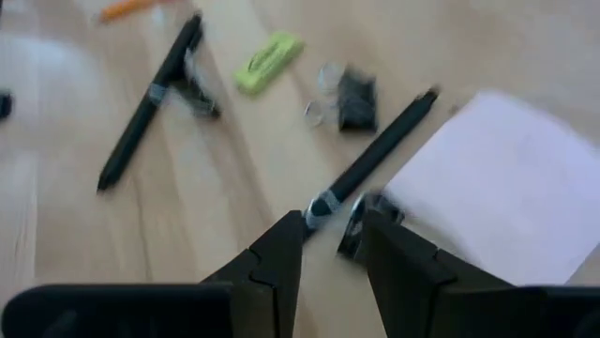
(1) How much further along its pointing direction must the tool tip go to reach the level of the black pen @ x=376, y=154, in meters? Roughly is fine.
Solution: 0.05
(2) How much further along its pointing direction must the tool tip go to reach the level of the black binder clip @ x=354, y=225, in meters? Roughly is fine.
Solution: 0.03
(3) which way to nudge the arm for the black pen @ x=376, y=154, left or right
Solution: right
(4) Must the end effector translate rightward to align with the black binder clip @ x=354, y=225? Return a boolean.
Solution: True
